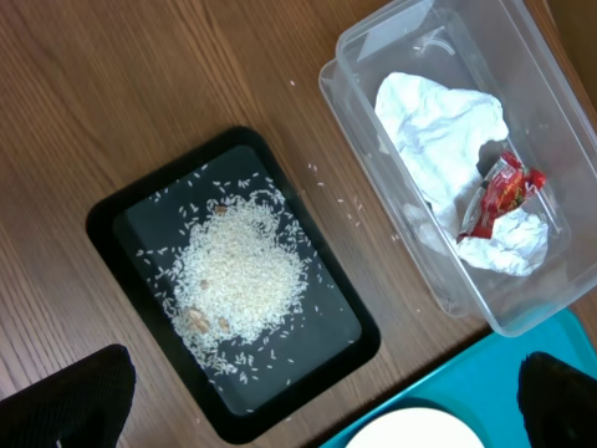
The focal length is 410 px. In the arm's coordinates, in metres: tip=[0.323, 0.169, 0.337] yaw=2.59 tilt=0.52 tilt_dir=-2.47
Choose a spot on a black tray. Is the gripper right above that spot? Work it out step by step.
Black tray: pixel (134, 222)
Where the gripper would land: (265, 267)
Error right in the picture: about -0.132 m
Error up in the picture: about 0.047 m
Picture right, in the arm's axes = (cos(yaw), sin(yaw)) = (cos(2.59), sin(2.59)) = (-0.852, 0.524)
Picture up, in the arm's axes = (-sin(yaw), cos(yaw)) = (-0.524, -0.852)
Move = error right * picture right + error up * picture up = -0.132 * (-0.852, 0.524) + 0.047 * (-0.524, -0.852) = (0.088, -0.109) m
Goal = tip + move = (0.323, 0.169) + (0.088, -0.109) = (0.411, 0.060) m
Length of the move = sqrt(0.088^2 + (-0.109)^2) = 0.140 m
Lined up (within 0.02 m)? 0.140 >= 0.02, so no
